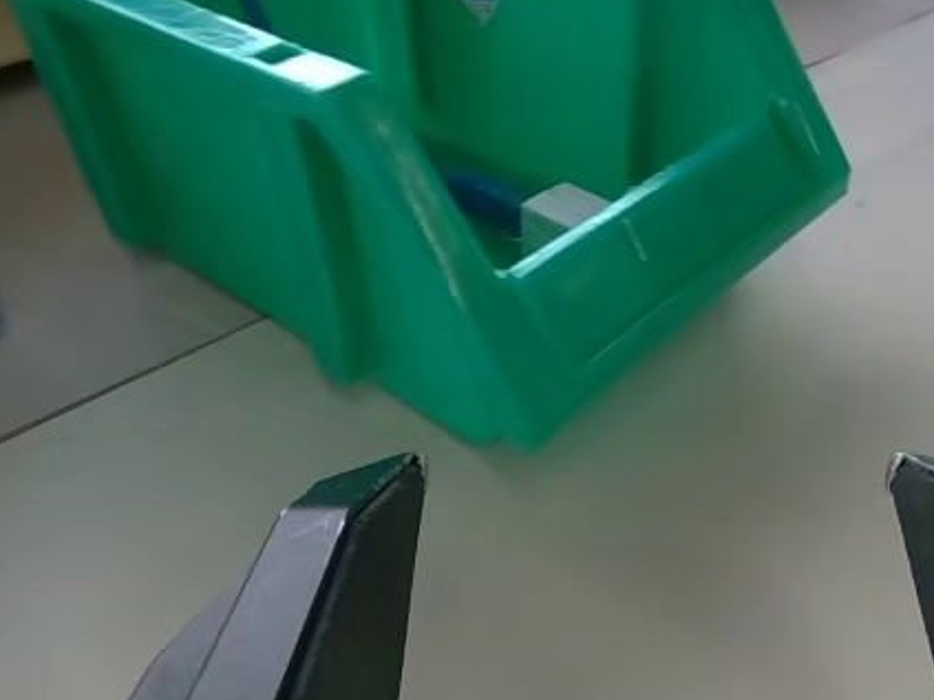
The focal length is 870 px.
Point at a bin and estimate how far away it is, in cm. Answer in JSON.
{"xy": [325, 126], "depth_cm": 14.8}
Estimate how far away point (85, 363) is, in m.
0.21
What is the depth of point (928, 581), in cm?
9.6
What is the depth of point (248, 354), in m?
0.22
